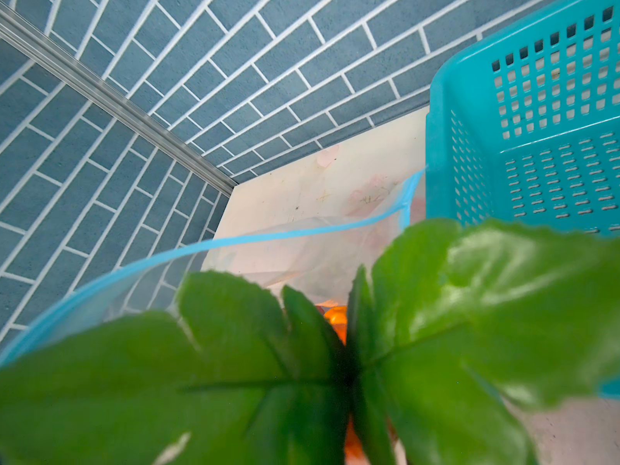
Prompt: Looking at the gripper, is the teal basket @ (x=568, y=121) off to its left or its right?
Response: right

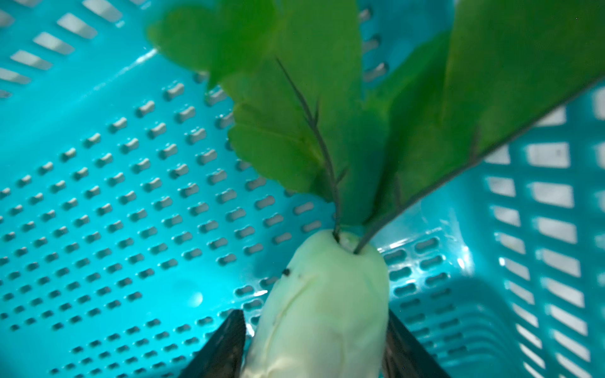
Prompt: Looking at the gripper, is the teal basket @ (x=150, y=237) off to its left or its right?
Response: left

